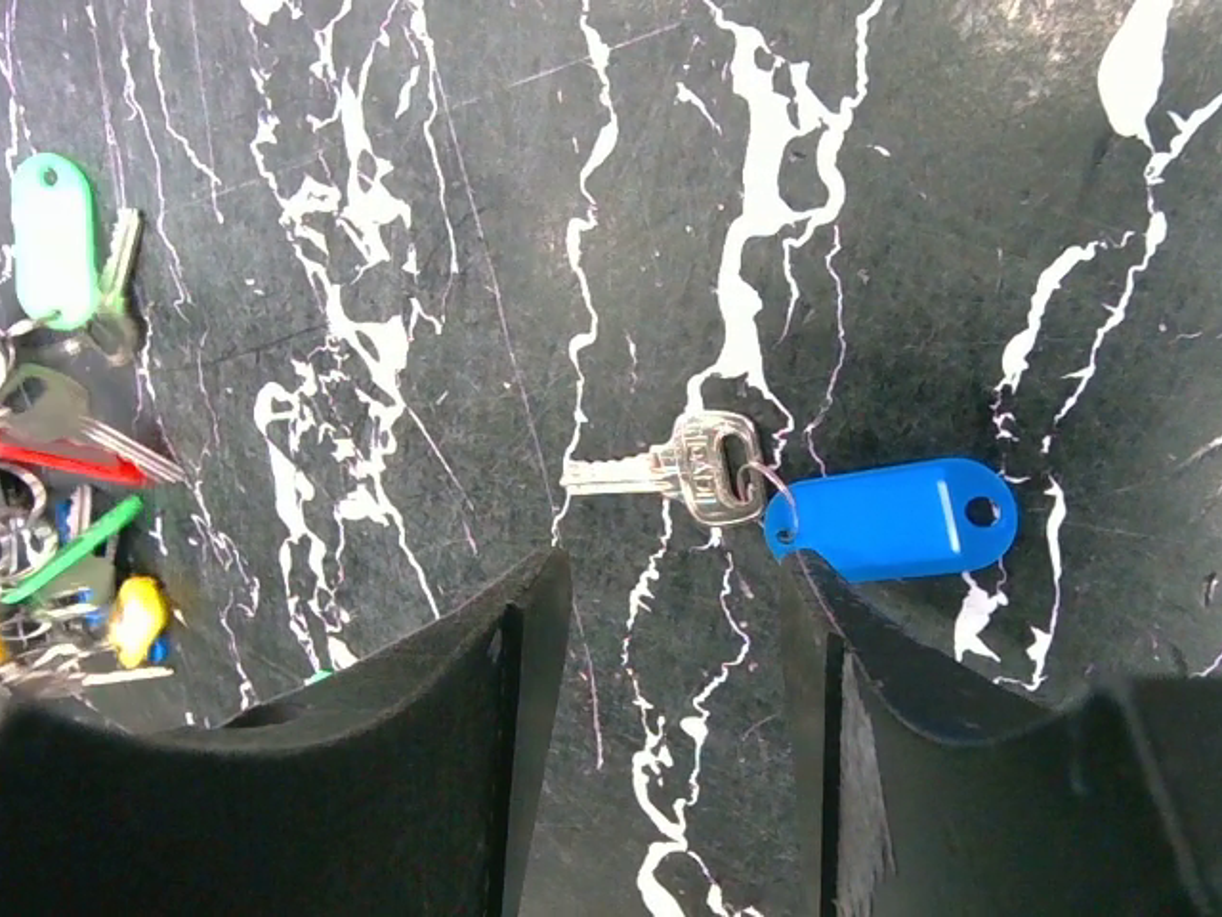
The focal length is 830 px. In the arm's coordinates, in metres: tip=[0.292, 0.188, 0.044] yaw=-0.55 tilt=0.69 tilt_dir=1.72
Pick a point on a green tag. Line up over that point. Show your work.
Green tag: pixel (52, 199)
Where the gripper would land: (740, 506)
Gap right in the image ≈ -0.228 m
Gap up in the image ≈ 0.057 m
Image right, in the arm's axes = (cos(yaw), sin(yaw)) = (cos(-0.55), sin(-0.55)) = (0.853, -0.523)
Image up, in the arm's axes = (-sin(yaw), cos(yaw)) = (0.523, 0.853)
Move = gap right × image right + gap up × image up = -0.228 × (0.853, -0.523) + 0.057 × (0.523, 0.853) = (-0.165, 0.168) m
Goal = tip + move = (0.292, 0.188) + (-0.165, 0.168) = (0.127, 0.356) m
Distance to move = √((-0.165)² + 0.168²) = 0.235 m
Lined up before moving (within 0.02 m)? 0.235 ≥ 0.02, so no
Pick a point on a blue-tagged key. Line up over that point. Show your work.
Blue-tagged key: pixel (905, 520)
Where the gripper would land: (740, 506)
Gap right in the image ≈ 0.036 m
Gap up in the image ≈ 0.006 m
Image right, in the arm's axes = (cos(yaw), sin(yaw)) = (cos(-0.55), sin(-0.55)) = (0.853, -0.523)
Image up, in the arm's axes = (-sin(yaw), cos(yaw)) = (0.523, 0.853)
Move = gap right × image right + gap up × image up = 0.036 × (0.853, -0.523) + 0.006 × (0.523, 0.853) = (0.034, -0.014) m
Goal = tip + move = (0.292, 0.188) + (0.034, -0.014) = (0.326, 0.174) m
Distance to move = √(0.034² + (-0.014)²) = 0.037 m
Lined up before moving (within 0.02 m)? 0.037 ≥ 0.02, so no
